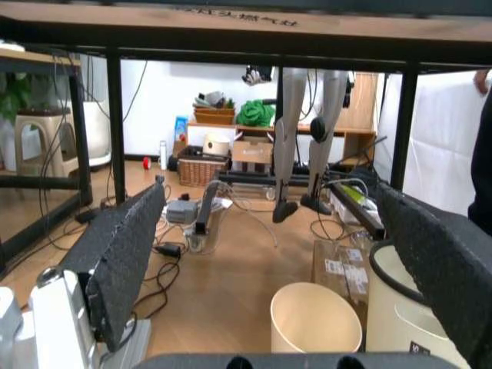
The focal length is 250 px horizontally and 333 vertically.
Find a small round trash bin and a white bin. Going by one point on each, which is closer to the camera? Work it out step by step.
Small round trash bin: at (313, 320), depth ≈ 72.7 cm
White bin: at (402, 324), depth ≈ 43.6 cm
Comparison: 43.6 < 72.7
Closer: white bin
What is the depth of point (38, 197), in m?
1.818
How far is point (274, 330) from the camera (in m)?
0.612
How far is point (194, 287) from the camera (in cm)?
112.4
